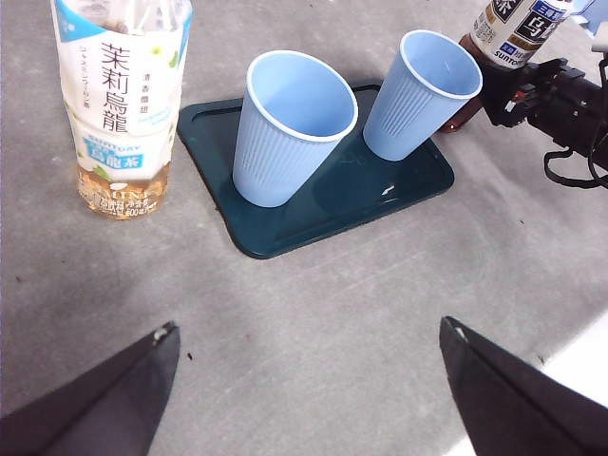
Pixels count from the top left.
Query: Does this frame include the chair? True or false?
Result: false
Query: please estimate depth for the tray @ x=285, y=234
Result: ~14.7 inches
